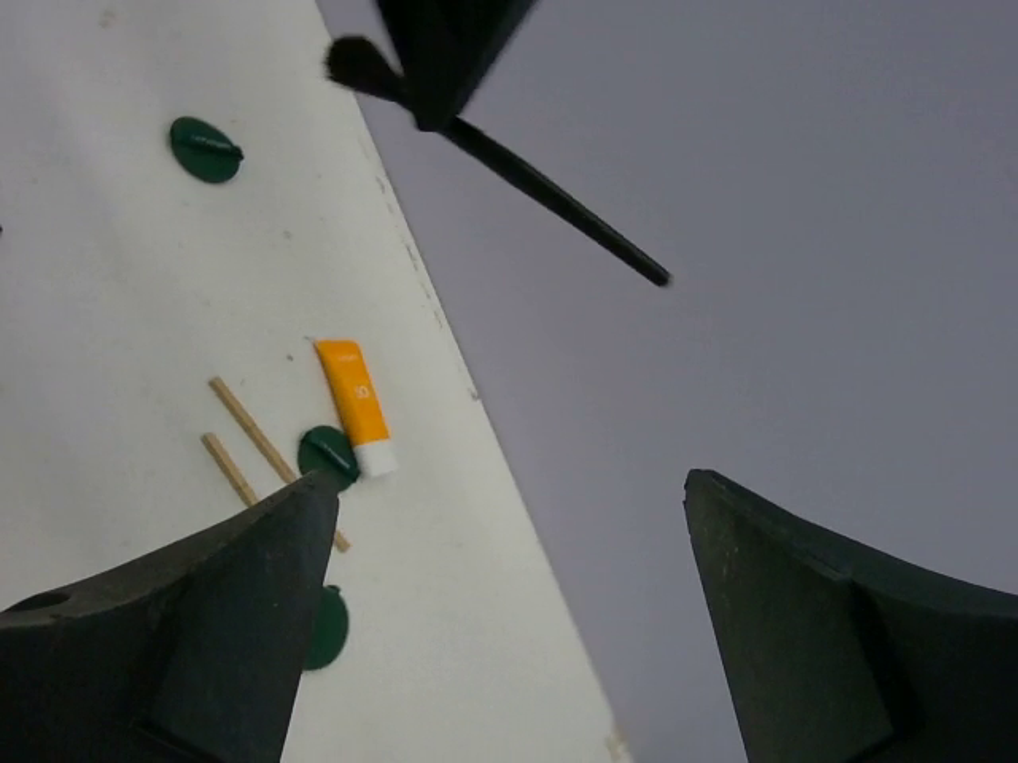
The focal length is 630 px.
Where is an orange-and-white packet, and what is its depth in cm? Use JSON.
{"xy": [353, 406], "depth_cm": 49.1}
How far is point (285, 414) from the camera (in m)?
0.456
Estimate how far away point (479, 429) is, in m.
0.635
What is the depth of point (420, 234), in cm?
64.3
